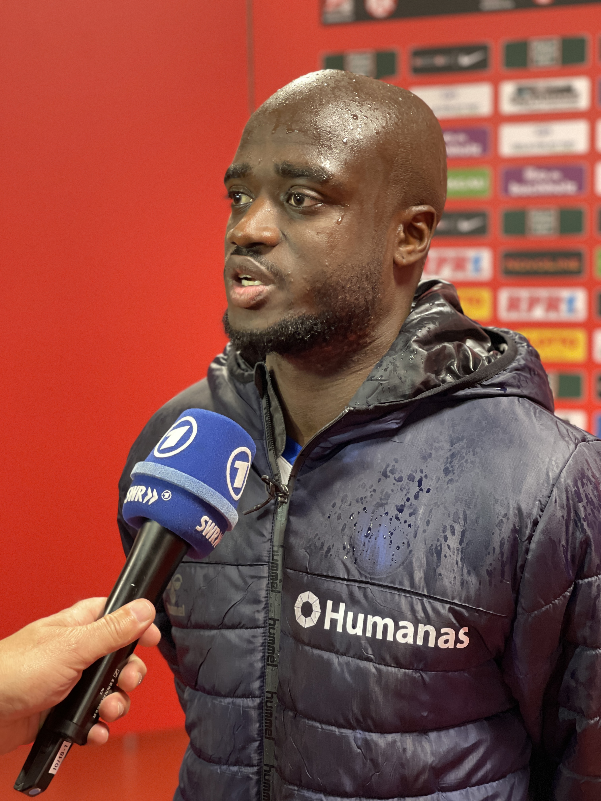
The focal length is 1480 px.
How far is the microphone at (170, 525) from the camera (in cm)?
110.1
